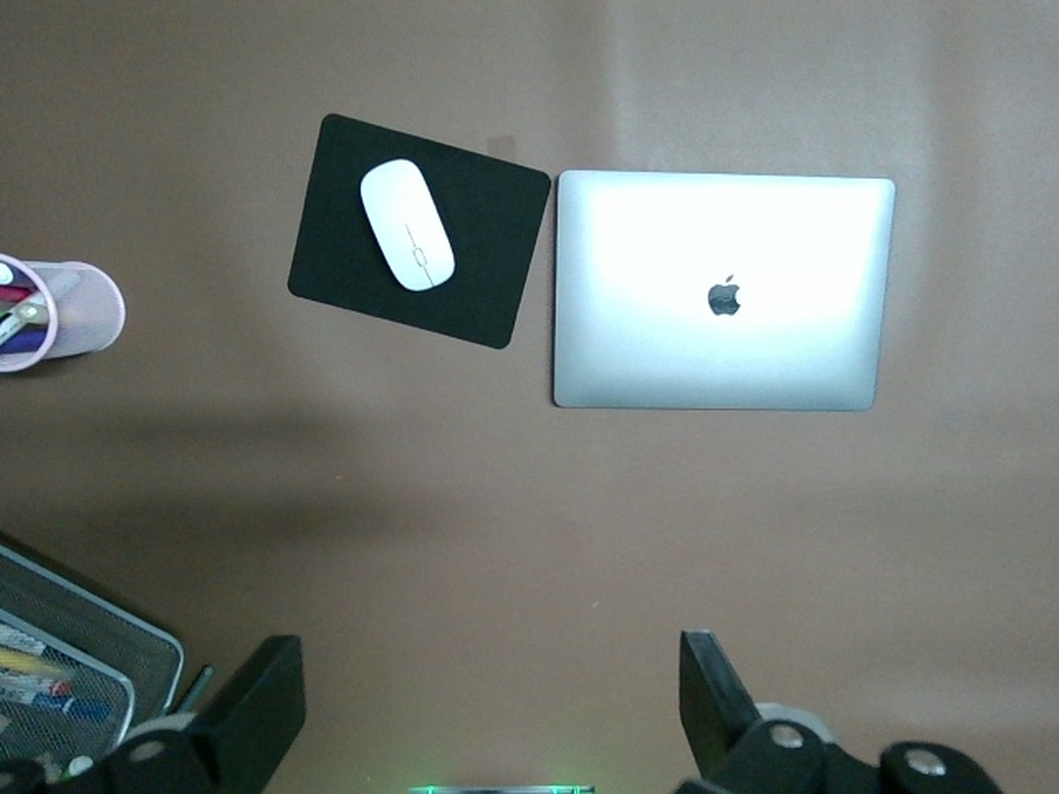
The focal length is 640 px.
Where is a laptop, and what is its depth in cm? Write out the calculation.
Pixel: (715, 290)
Opposite edges: (557, 288), (882, 296)
Span in the image = sqrt((882 - 557)**2 + (296 - 288)**2) = 325 px
Physical span ~ 30.2 cm
Distance = focal length * physical span / span in the image = 640 * 30.2 / 325 = 59.5 cm
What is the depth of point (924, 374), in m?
0.607
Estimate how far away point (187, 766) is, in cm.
9.9
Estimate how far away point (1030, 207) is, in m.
0.582
